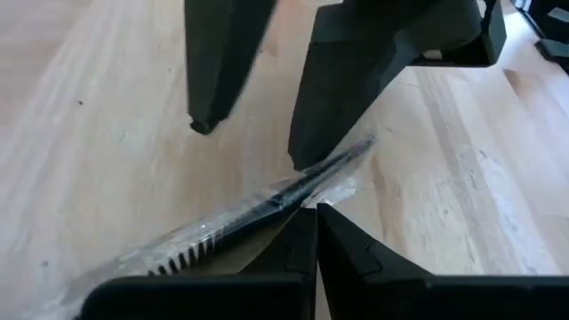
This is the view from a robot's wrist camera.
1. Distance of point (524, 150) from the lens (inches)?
~6.4 in
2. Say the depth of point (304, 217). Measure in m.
~0.092 m
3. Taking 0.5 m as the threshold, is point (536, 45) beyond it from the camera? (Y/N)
N
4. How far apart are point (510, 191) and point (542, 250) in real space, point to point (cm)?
~3.1 cm
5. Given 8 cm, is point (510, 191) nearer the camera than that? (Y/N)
N
